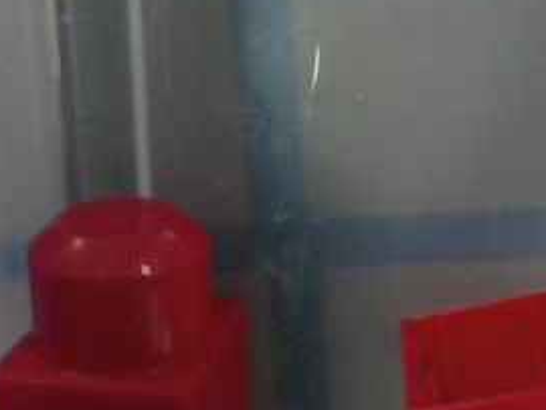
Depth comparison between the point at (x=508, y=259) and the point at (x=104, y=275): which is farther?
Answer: the point at (x=508, y=259)
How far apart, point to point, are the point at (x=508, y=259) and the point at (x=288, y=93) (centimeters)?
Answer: 4.9 centimeters
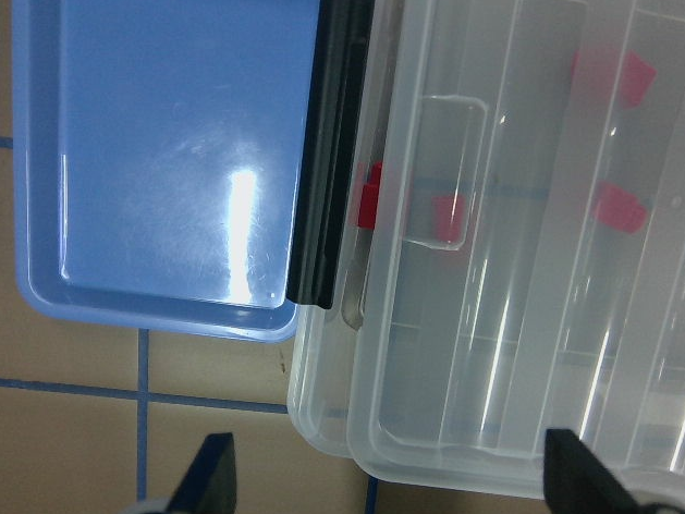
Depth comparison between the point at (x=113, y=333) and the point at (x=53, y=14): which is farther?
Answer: the point at (x=113, y=333)
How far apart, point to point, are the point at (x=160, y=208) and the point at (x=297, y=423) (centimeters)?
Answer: 24.7 centimeters
